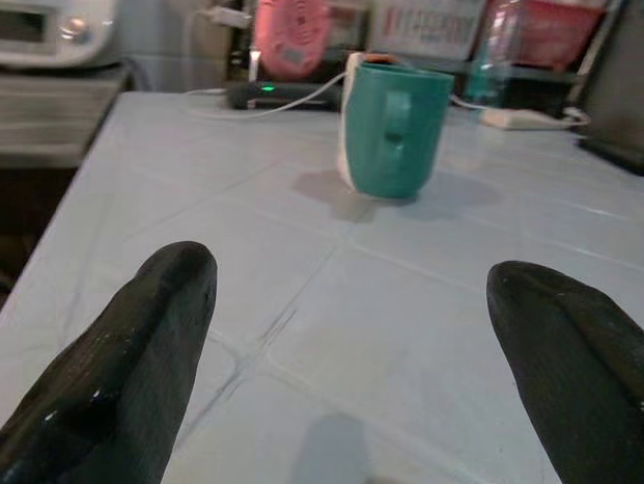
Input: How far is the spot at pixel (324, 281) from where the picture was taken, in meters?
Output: 0.224m
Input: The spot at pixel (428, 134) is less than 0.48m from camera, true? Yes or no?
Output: yes
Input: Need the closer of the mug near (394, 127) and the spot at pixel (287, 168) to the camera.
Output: the mug near (394, 127)
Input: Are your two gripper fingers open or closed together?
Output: Open, spread apart
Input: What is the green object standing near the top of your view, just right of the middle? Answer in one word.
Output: Mug
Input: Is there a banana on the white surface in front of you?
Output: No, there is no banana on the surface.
